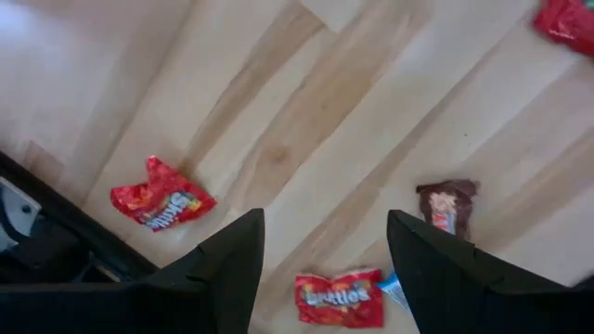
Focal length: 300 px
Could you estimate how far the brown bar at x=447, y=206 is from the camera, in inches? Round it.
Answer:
9 in.
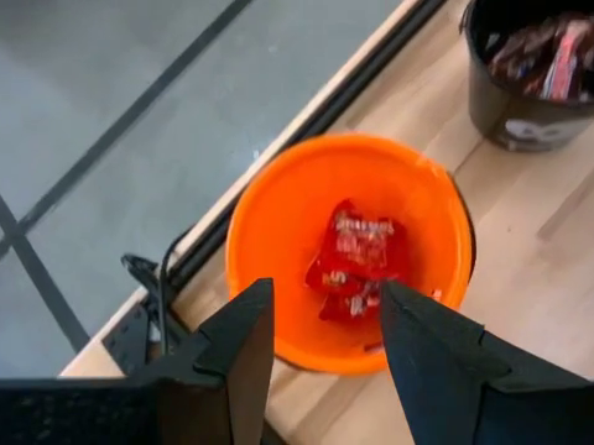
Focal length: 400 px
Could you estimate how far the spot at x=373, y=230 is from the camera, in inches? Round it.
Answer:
14 in.
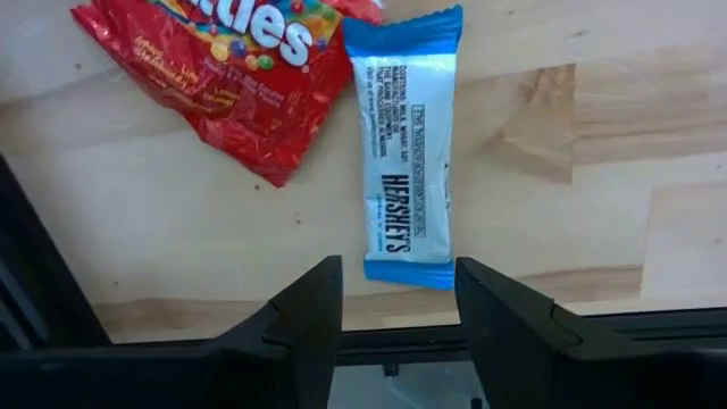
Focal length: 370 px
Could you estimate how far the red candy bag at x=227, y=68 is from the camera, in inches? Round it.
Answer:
4 in.
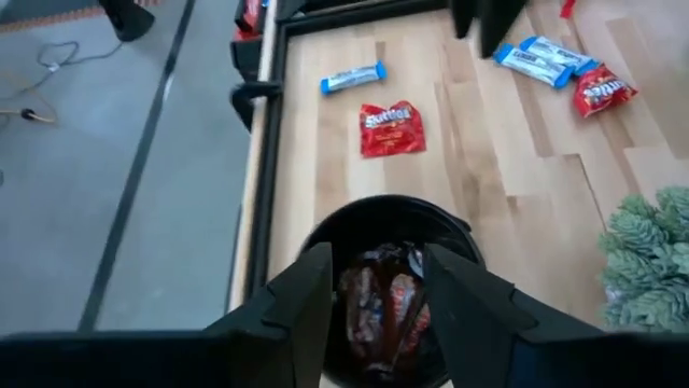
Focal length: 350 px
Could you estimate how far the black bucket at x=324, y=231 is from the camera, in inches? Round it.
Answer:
11 in.
